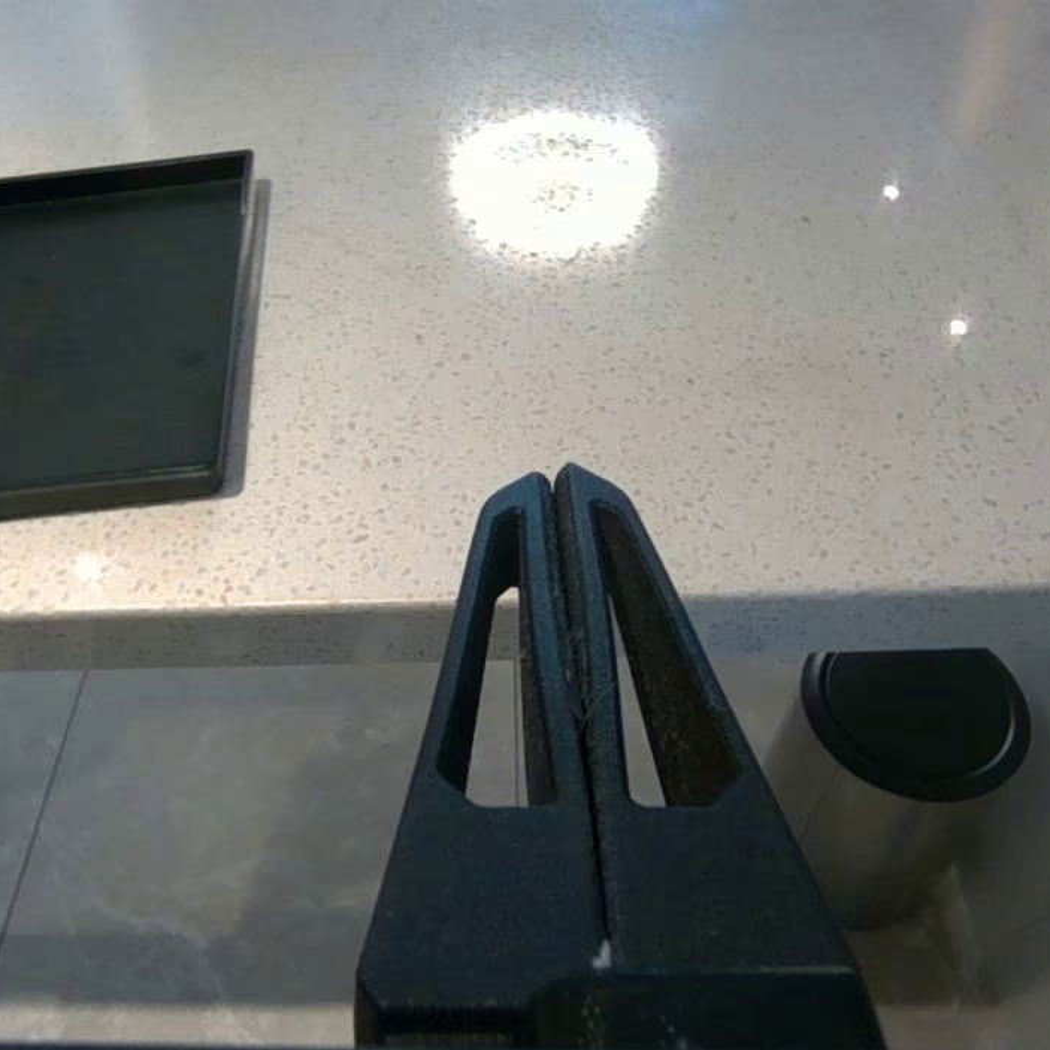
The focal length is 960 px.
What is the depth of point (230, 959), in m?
0.981
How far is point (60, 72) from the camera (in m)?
0.598
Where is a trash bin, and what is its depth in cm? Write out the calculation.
Position in the image: (901, 741)
Endpoints: (792, 712), (977, 825)
Size in the image = sqrt((977 - 792)^2 + (825 - 712)^2) = 217 px
Actual size ≈ 17.8 cm
Depth = focal length * actual size / size in the image = 960 * 17.8 / 217 = 78.7 cm
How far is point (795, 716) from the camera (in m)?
0.860
